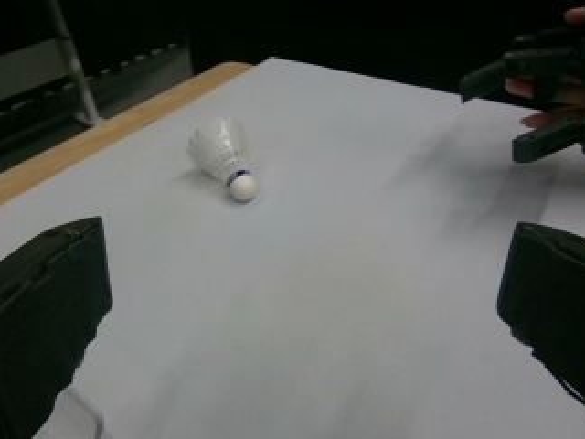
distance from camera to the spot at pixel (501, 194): 0.388m
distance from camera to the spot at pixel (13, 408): 0.058m
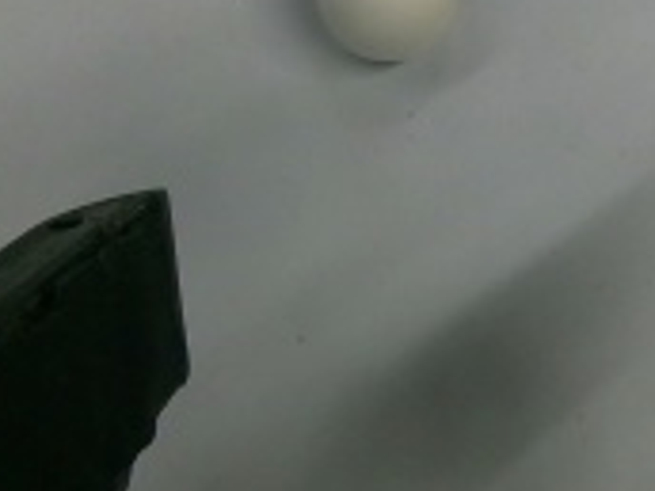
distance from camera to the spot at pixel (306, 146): 0.154m
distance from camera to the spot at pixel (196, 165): 0.155m
